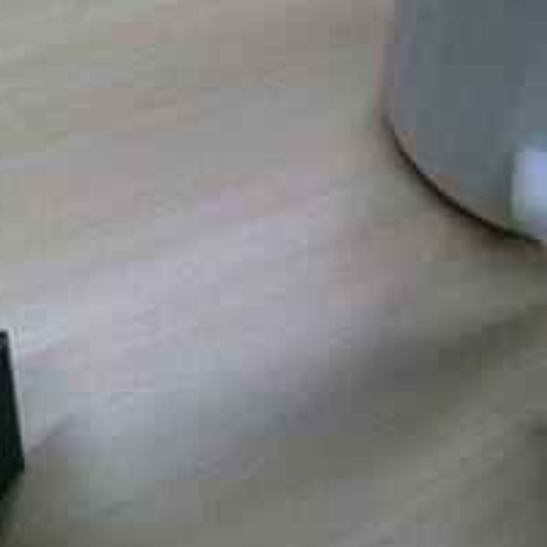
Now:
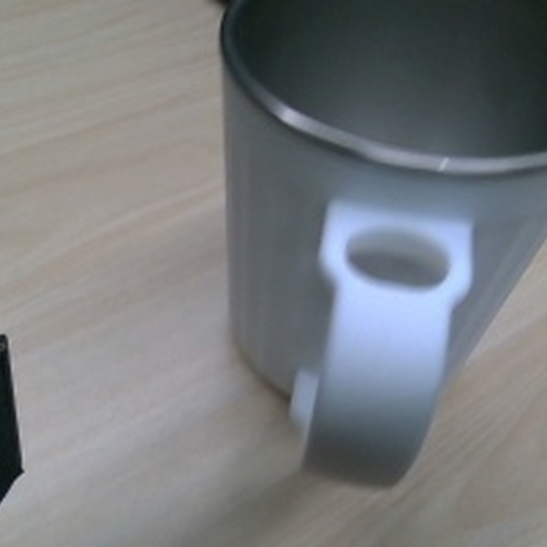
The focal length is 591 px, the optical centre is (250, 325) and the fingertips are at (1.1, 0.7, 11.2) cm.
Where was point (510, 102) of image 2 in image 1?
out of view
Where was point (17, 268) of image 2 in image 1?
[74, 28]
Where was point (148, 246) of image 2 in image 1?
[260, 13]
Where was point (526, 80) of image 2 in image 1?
out of view
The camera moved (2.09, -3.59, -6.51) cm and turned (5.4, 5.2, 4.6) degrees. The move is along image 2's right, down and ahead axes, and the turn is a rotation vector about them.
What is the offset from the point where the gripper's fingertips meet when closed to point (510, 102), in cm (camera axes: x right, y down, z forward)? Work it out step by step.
Same point in image 1: out of view, so can't triangulate
Estimated depth ≈ 15.4 cm
Right of the camera = (x - centre x) × depth / focal length = (510 - 250) × 15.4 / 591 = 6.8 cm
Down from the camera = (y - centre y) × depth / focal length = (102 - 325) × 15.4 / 591 = -5.8 cm
Offset = (right, down, depth) - fingertips = (6.8, -5.8, 15.4) - (1.1, 0.7, 11.2) = (5.7, -6.5, 4.2) cm
Between the fingers? no
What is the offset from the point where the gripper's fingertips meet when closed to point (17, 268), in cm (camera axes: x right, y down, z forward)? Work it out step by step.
Same point in image 1: (74, 28)
Lens distortion: small
Without the rotation = (74, 28) rotated by (-5.4, -5.2, -4.6) degrees = (1, 103)
Parallax in y = 103 - 268 = -165 px
Pixels from centre = 103 - 325 = -222 px
Depth = (focal length × move down - pixels from centre × move ahead) / parallax = (591 × (-3.59) - (-222) × (-6.51)) / (-165) = (-2121.69 - 1445.22) / (-165) = -3566.91 / (-165) = 21.6 cm
Right of the camera = (x - centre x) × depth / focal length = (17 - 250) × 21.6 / 591 = -8.5 cm
Down from the camera = (y - centre y) × depth / focal length = (268 - 325) × 21.6 / 591 = -2.1 cm
Offset = (right, down, depth) - fingertips = (-8.5, -2.1, 21.6) - (1.1, 0.7, 11.2) = (-9.6, -2.8, 10.4) cm
Between the fingers? no
